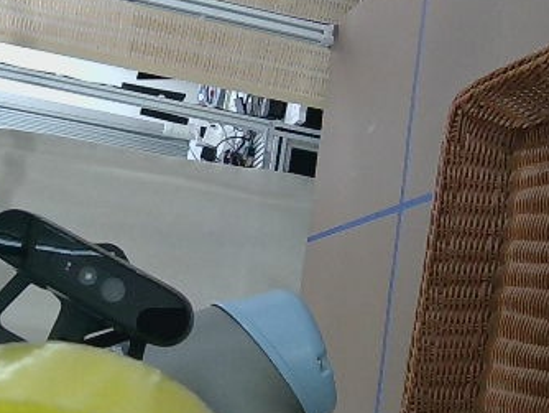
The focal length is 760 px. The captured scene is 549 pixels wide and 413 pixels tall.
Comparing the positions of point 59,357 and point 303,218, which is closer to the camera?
point 59,357

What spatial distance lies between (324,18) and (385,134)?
2.447 feet

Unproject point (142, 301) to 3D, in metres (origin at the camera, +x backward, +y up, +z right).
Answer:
(-0.302, -0.039, -0.053)

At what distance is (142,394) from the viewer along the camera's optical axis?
112 mm

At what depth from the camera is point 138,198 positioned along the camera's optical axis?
68.26 inches

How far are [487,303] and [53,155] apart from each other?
4.107 ft

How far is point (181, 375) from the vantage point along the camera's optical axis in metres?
0.39

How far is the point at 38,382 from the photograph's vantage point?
10.6 centimetres

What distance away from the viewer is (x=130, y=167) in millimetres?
1745

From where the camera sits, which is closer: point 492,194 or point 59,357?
point 59,357

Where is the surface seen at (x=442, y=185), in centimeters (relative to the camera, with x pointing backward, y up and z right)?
(-71.7, 1.9, 15.3)

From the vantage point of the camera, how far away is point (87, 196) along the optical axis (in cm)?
170.8

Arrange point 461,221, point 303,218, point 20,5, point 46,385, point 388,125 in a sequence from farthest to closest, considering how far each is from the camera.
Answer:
1. point 303,218
2. point 20,5
3. point 388,125
4. point 461,221
5. point 46,385

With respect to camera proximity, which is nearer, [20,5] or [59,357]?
[59,357]

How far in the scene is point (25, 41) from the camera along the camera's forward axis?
1692 millimetres

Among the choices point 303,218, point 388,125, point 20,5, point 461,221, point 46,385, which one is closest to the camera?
point 46,385

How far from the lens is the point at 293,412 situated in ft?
1.34

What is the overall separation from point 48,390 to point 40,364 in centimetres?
1.2

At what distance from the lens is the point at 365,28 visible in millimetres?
1257

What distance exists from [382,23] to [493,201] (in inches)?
21.89

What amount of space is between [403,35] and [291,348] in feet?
2.50

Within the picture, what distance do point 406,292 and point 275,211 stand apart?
34.94 inches

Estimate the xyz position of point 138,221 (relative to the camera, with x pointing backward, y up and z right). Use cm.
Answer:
(-172.3, -3.4, -31.2)
